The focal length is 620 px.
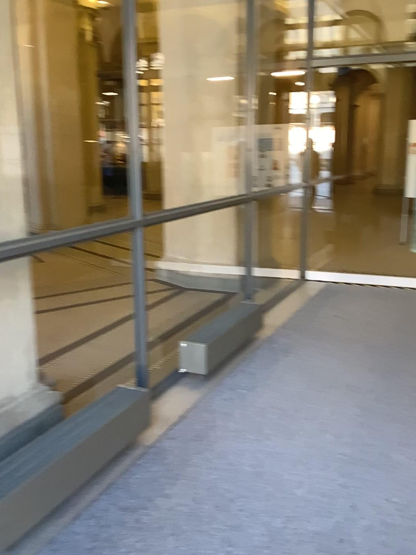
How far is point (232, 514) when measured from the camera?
2.64 meters

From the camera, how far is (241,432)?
3403mm

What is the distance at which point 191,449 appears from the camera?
3209 millimetres

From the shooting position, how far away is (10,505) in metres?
2.37

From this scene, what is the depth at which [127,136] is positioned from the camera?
3442mm

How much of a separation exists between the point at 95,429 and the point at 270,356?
6.50ft

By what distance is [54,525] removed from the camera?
2577mm

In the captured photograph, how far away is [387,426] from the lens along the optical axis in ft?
11.3

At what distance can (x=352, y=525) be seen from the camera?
2.56m

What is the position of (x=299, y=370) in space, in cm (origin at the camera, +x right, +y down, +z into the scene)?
(64, 65, 433)

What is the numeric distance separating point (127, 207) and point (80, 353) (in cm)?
158

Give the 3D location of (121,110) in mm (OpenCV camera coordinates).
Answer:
(-485, -935, 3471)

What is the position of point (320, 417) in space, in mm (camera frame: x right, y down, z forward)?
(647, 807, 3573)

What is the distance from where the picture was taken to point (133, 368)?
358 centimetres
